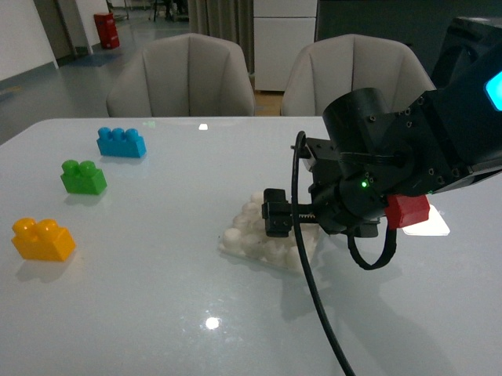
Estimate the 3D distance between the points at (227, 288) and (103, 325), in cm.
15.1
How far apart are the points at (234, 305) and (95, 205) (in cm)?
33.0
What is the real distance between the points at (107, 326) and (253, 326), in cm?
17.3
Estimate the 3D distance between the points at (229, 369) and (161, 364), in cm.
7.1
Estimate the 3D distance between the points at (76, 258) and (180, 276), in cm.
15.4
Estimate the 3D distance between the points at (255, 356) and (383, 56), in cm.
105.9
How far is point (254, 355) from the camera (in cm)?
32.3
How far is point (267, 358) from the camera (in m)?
0.319
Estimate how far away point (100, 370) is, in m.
0.317
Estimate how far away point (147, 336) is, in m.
0.346
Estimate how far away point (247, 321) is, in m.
0.356
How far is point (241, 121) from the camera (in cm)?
103.5
